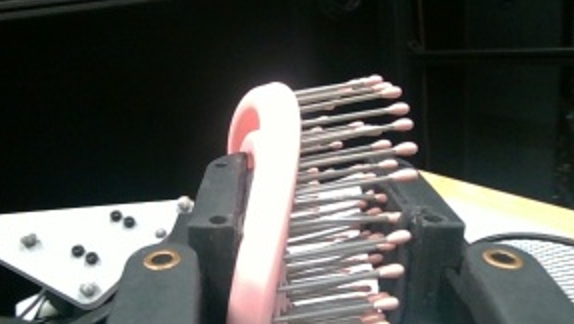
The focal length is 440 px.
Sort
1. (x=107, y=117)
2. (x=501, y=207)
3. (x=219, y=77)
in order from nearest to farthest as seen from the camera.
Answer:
1. (x=501, y=207)
2. (x=107, y=117)
3. (x=219, y=77)

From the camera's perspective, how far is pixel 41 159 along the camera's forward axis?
104.5 centimetres

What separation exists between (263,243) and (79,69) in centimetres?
112.1

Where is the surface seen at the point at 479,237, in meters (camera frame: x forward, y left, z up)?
(0.473, -0.205, -0.080)

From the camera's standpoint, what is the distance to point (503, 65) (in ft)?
3.869

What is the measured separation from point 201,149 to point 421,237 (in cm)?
121.7

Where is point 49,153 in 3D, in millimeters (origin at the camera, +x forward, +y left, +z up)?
(1051, 590, 22)

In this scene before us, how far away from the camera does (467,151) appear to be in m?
1.571

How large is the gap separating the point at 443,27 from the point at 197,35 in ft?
2.533

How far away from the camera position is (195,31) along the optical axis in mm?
1171

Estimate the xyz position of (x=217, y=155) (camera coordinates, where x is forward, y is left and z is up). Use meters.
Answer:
(1.290, 0.209, 0.021)

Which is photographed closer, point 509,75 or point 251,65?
point 251,65

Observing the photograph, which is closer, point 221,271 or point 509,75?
point 221,271

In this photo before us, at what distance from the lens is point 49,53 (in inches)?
39.46

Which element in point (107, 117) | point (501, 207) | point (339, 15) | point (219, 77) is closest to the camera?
point (501, 207)

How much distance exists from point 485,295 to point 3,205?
3.938ft

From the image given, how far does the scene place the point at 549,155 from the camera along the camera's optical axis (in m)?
1.475

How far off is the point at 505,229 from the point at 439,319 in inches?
18.01

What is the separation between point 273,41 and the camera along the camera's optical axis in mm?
1304

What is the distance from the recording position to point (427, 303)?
0.256 feet

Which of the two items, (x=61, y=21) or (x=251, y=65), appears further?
(x=251, y=65)

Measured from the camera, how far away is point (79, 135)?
1077mm

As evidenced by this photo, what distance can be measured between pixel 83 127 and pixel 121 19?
288mm
